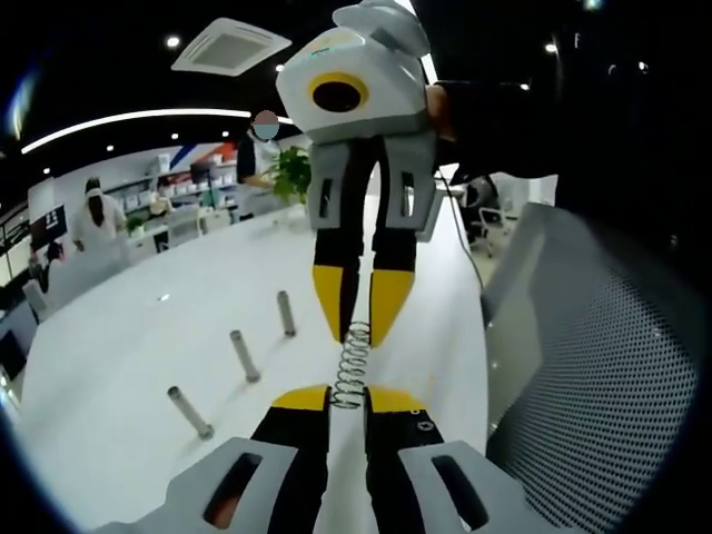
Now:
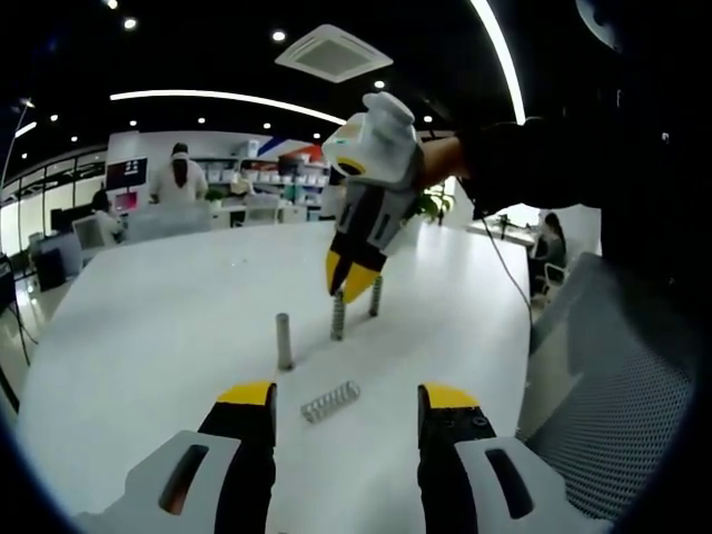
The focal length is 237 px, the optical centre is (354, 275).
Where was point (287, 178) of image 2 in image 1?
[203, 184]
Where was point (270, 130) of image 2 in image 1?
[179, 140]
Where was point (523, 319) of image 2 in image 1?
[471, 283]
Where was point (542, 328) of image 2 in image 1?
[494, 291]
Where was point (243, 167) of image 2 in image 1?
[159, 184]
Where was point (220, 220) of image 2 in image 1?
[146, 248]
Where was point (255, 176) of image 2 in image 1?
[171, 191]
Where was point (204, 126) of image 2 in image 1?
[113, 153]
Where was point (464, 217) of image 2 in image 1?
hidden
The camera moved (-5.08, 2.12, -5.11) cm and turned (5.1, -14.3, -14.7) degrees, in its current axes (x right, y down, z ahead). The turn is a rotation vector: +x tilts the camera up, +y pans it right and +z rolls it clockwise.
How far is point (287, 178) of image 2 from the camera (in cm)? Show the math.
Same point in image 1: (203, 184)
Lens distortion: too large to triangulate
Estimated depth ≈ 393.5 cm
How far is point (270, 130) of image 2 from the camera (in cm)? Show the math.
Same point in image 1: (179, 140)
Lens distortion: too large to triangulate
Estimated depth ≈ 405.3 cm
